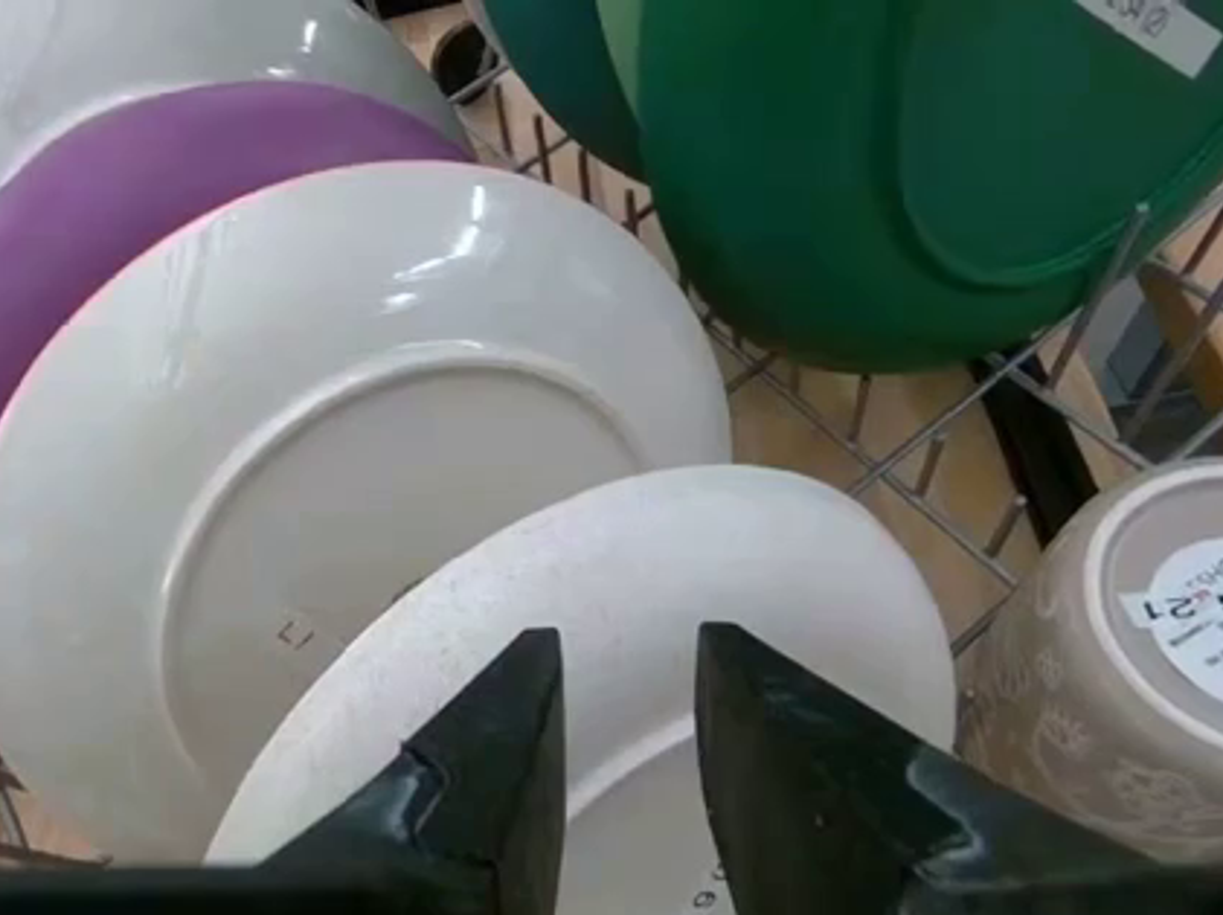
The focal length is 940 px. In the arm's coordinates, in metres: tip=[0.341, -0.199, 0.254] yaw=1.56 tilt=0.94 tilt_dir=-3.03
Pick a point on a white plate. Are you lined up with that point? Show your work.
White plate: pixel (399, 352)
Going straight down, the gripper lands at: (640, 856)
Offset right in the image: about -0.045 m
Offset up in the image: about 0.098 m
Image right, in the arm's axes = (cos(yaw), sin(yaw)) = (cos(1.56), sin(1.56)) = (0.011, 1.000)
Image up, in the arm's axes = (-sin(yaw), cos(yaw)) = (-1.000, 0.011)
Move = offset right * image right + offset up * image up = -0.045 * (0.011, 1.000) + 0.098 * (-1.000, 0.011) = (-0.098, -0.044) m
Target = tip + move = (0.341, -0.199) + (-0.098, -0.044) = (0.243, -0.243) m
Distance to move = sqrt((-0.098)^2 + (-0.044)^2) = 0.107 m
Lined up (within 0.02 m)? 0.107 >= 0.02, so no
